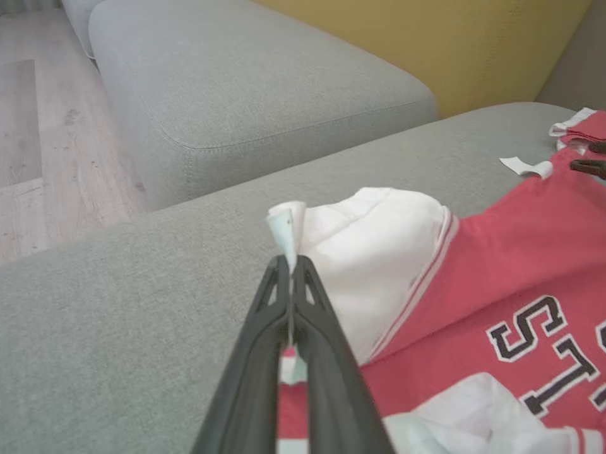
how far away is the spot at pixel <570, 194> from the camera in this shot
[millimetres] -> About 290 millimetres.
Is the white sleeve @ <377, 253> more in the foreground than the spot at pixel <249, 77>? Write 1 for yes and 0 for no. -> 1
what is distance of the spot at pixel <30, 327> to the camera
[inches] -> About 7.1 inches.
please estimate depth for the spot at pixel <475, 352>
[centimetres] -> Approximately 17.9 centimetres.
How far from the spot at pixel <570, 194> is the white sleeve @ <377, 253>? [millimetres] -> ~265 millimetres
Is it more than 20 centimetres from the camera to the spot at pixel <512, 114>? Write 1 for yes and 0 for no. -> 1
